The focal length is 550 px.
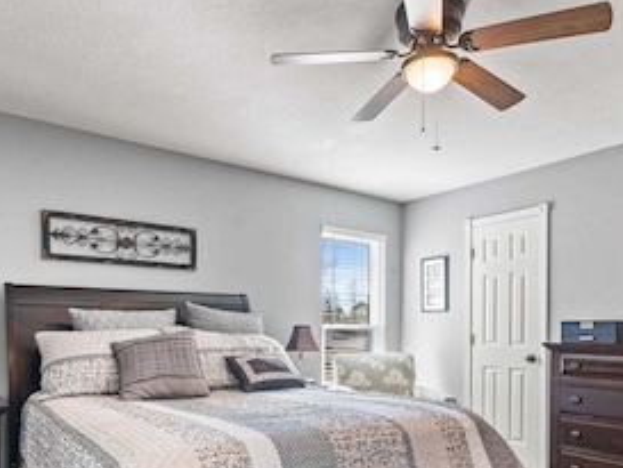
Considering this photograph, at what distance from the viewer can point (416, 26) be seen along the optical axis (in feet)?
6.78

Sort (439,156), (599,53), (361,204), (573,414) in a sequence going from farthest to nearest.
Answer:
1. (361,204)
2. (439,156)
3. (573,414)
4. (599,53)

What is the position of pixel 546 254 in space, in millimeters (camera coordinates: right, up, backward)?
(1821, -193, -4251)

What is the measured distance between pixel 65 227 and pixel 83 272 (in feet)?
0.99

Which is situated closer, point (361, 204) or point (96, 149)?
point (96, 149)

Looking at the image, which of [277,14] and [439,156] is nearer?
[277,14]

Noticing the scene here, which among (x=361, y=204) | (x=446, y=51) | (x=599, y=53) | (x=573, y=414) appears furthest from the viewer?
(x=361, y=204)

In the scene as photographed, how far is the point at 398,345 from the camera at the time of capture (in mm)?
5313

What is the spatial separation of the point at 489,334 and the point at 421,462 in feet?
9.88

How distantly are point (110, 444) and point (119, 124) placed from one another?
94.7 inches

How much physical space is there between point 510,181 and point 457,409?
2963mm

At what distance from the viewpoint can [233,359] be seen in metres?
3.14

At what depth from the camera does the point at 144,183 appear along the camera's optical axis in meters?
3.94

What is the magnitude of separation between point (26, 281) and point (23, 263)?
0.37ft

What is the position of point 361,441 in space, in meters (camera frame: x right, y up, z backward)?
(0.17, -0.69, -1.72)

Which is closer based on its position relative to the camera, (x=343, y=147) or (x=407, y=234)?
(x=343, y=147)

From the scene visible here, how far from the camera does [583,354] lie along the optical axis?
3441 mm

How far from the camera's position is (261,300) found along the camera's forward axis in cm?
437

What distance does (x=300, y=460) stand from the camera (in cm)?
157

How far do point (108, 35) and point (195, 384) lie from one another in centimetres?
166

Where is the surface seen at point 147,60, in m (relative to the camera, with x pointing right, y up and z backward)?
(-0.78, 0.79, -2.83)

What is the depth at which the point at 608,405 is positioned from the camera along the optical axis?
3.26 metres

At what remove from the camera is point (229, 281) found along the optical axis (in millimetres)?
4237
